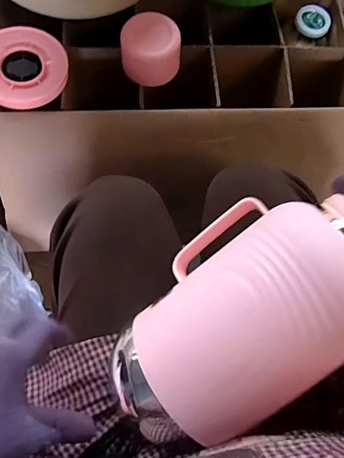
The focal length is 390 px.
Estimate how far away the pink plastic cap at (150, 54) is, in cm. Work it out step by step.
Endpoints: (149, 11), (149, 87)
Physical size ≈ 11.0 cm
Apparent size = 87 - 11 = 76 px
Distance = focal length * physical size / apparent size = 390 * 11.0 / 76 = 56.4 cm
